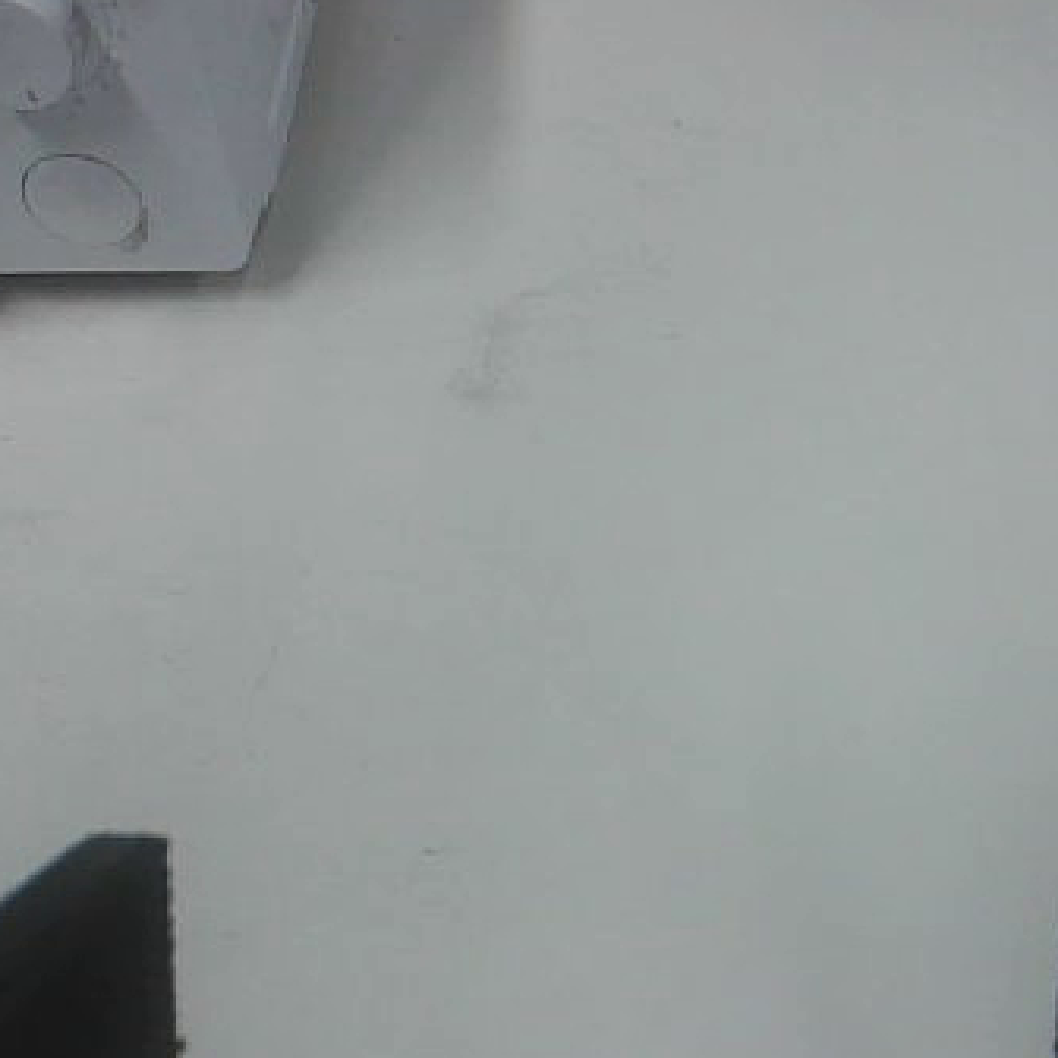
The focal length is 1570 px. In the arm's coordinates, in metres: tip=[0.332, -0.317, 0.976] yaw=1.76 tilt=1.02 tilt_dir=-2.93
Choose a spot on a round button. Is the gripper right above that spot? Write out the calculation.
Round button: at (7, 29)
Spot straight below the gripper: below the image
Gap right in the image ≈ -0.168 m
Gap up in the image ≈ 0.330 m
Image right, in the arm's axes = (cos(yaw), sin(yaw)) = (cos(1.76), sin(1.76)) = (-0.188, 0.982)
Image up, in the arm's axes = (-sin(yaw), cos(yaw)) = (-0.982, -0.188)
Move = gap right × image right + gap up × image up = -0.168 × (-0.188, 0.982) + 0.330 × (-0.982, -0.188) = (-0.292, -0.227) m
New position = tip + move = (0.332, -0.317) + (-0.292, -0.227) = (0.040, -0.544) m
Length of the move = √((-0.292)² + (-0.227)²) = 0.370 m
Lined up (within 0.02 m)? 0.370 ≥ 0.02, so no
